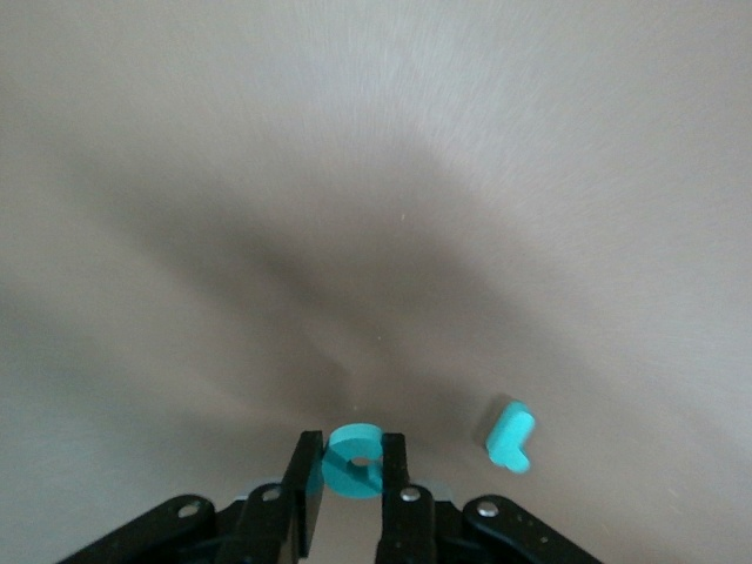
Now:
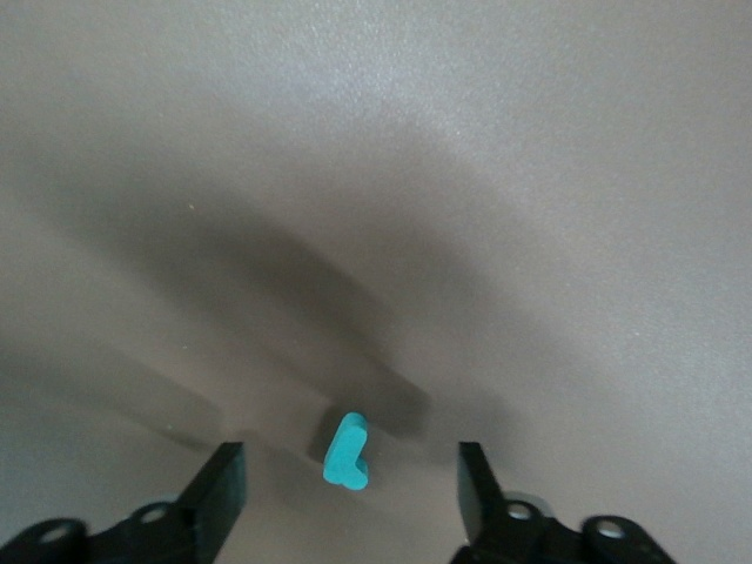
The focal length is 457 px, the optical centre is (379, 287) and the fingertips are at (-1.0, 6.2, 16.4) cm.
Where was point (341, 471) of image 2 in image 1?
[505, 455]
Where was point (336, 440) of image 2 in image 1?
[502, 426]
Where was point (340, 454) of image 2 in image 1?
[505, 438]
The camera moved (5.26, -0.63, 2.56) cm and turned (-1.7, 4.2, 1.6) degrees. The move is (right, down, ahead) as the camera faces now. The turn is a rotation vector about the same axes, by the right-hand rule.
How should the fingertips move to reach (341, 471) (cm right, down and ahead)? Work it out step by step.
Same point in image 1: (505, 455)
Lens distortion: small
Corrected for the turn = (505, 455) rotated by (1.7, -4.2, -1.6) degrees = (473, 434)
Shift in x = 473 - 341 = 132 px
Pixels from centre = 473 - 379 = 94 px
Depth = (focal length * move right - pixels from centre * move ahead) / shift = (457 * 5.26 - 94 * 2.56) / 132 = (2403.82 - 240.64) / 132 = 2163.18 / 132 = 16.4 cm
Right of the camera = (x - centre x) * depth / focal length = (341 - 379) * 16.4 / 457 = -1.4 cm
Down from the camera = (y - centre y) * depth / focal length = (471 - 287) * 16.4 / 457 = 6.6 cm
From the fingertips = (right, down, depth) - fingertips = (-1.4, 6.6, 16.4) - (-1.0, 6.2, 16.4) = (-0.4, 0.4, 0.0) cm
Between the fingers? yes
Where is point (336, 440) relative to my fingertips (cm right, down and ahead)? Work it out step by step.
Same point in image 1: (502, 426)
Lens distortion: small
Corrected for the turn = (502, 426) rotated by (1.7, -4.2, -1.6) degrees = (469, 406)
Shift in x = 469 - 336 = 133 px
Pixels from centre = 469 - 379 = 90 px
Depth = (focal length * move right - pixels from centre * move ahead) / shift = (457 * 5.26 - 90 * 2.56) / 133 = (2403.82 - 230.4) / 133 = 2173.42 / 133 = 16.3 cm
Right of the camera = (x - centre x) * depth / focal length = (336 - 379) * 16.3 / 457 = -1.5 cm
Down from the camera = (y - centre y) * depth / focal length = (440 - 287) * 16.3 / 457 = 5.5 cm
From the fingertips = (right, down, depth) - fingertips = (-1.5, 5.5, 16.3) - (-1.0, 6.2, 16.4) = (-0.5, -0.7, -0.1) cm
Between the fingers? yes
